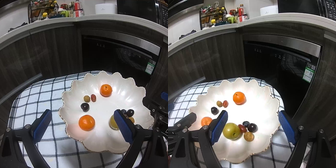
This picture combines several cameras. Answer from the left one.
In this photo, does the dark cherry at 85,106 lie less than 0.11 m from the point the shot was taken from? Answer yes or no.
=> no
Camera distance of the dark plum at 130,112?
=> 0.205 m
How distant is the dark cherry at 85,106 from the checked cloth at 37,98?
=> 0.214 m
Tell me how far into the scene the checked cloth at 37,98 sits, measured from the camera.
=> 0.298 m
